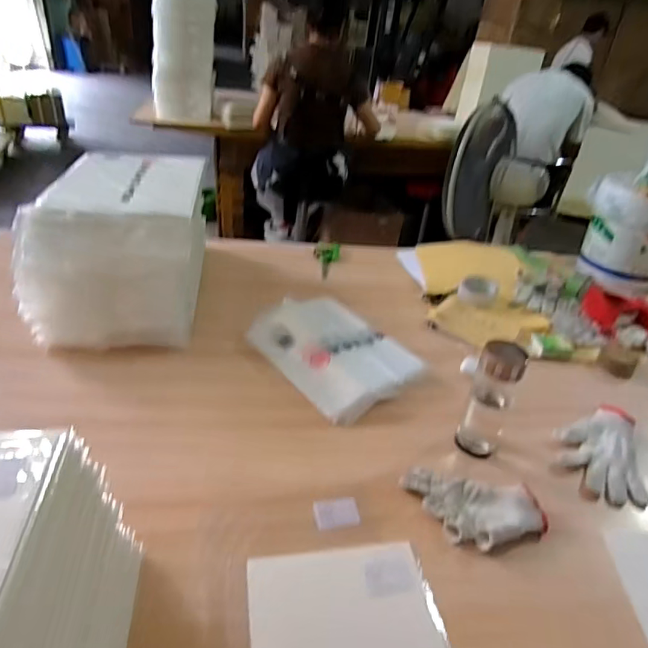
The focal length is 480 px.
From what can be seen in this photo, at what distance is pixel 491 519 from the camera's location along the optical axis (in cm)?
63.7

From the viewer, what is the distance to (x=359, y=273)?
1255 mm

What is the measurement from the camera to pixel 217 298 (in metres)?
1.100

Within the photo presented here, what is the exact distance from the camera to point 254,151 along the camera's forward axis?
2.546 metres

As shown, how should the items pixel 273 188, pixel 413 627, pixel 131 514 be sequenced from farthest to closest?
pixel 273 188, pixel 131 514, pixel 413 627

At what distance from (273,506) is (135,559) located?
0.609ft

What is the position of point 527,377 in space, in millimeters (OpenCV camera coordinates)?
(420, 111, 990)

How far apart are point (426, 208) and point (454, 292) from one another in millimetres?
1692

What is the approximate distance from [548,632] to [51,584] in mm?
528

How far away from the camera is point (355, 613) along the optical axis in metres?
0.539

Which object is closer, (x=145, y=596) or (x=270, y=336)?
(x=145, y=596)

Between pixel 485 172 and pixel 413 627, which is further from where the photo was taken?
pixel 485 172

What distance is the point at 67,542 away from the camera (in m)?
0.397

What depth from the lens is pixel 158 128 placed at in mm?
2513

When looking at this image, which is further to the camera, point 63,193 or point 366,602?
point 63,193

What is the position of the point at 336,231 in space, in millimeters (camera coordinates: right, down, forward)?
(70, -503, 2599)

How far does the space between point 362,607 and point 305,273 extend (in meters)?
0.830

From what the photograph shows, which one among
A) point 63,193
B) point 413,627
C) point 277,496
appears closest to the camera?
point 413,627

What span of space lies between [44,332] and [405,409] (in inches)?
26.25

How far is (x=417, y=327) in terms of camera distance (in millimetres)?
1054

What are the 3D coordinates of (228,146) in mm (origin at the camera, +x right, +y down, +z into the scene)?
(-515, -956, 2574)

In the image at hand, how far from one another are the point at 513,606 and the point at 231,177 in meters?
2.510

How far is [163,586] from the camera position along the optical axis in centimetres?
54.7
